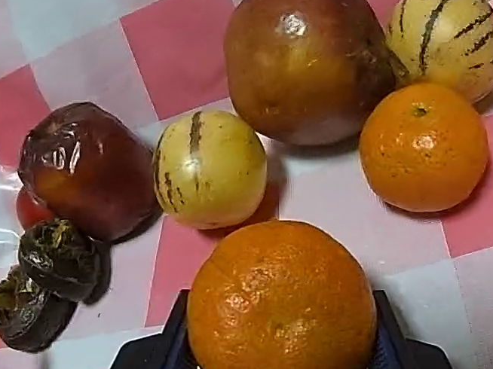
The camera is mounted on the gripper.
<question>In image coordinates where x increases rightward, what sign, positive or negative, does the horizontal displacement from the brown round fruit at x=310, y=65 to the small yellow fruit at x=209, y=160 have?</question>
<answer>Negative</answer>
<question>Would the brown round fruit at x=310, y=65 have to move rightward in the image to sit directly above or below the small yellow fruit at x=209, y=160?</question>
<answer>No</answer>
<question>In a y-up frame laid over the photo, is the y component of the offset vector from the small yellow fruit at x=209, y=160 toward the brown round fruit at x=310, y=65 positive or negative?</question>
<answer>Positive</answer>
